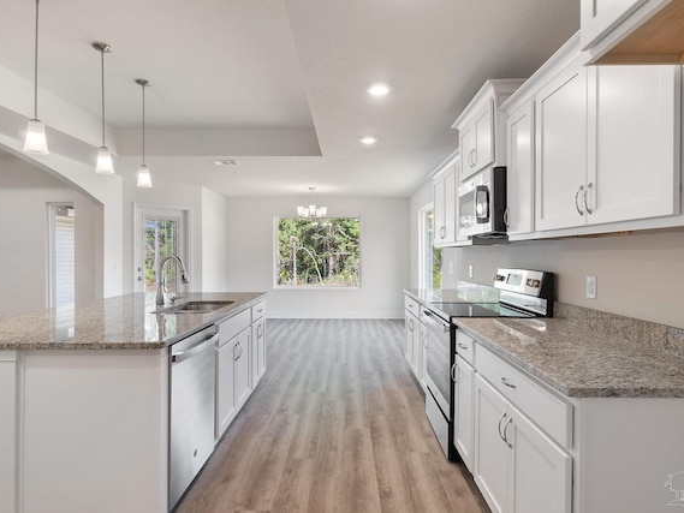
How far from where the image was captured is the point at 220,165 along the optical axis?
483 cm

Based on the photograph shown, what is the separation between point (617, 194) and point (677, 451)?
81cm

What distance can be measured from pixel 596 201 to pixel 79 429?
7.75ft

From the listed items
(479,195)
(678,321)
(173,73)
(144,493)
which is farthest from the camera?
(173,73)

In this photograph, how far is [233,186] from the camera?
6.36 meters

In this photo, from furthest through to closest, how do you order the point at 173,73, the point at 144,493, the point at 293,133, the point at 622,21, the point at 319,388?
the point at 293,133, the point at 319,388, the point at 173,73, the point at 144,493, the point at 622,21

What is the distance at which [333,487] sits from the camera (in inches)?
83.2

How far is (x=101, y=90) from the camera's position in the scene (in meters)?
3.40

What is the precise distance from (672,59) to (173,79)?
326 cm

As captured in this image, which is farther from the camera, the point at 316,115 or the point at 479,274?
the point at 479,274

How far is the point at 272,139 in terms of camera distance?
14.4 ft

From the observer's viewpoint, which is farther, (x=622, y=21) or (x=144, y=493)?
(x=144, y=493)

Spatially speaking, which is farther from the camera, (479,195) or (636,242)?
(479,195)

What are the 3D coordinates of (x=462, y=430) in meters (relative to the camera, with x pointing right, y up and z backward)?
(0.68, -0.98, -2.14)

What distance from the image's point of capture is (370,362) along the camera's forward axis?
4.54 meters

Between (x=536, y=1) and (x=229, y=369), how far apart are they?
8.83ft

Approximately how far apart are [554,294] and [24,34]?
12.3ft

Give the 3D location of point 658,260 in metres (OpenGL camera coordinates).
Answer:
(1.27, -0.01, -1.51)

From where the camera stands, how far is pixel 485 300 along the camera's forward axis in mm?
3239

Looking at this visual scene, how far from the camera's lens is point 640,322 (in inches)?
62.4

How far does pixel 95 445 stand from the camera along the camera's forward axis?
5.64 feet

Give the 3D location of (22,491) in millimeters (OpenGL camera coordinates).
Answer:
(-1427, -1052, -1726)

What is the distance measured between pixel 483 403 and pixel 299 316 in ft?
19.6
